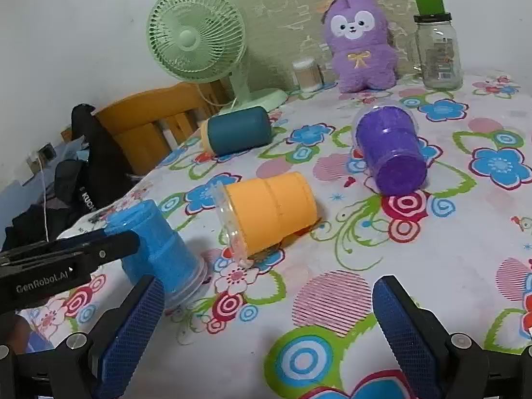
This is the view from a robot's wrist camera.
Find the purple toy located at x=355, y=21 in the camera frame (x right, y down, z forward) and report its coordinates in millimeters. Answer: (171, -350, 496)
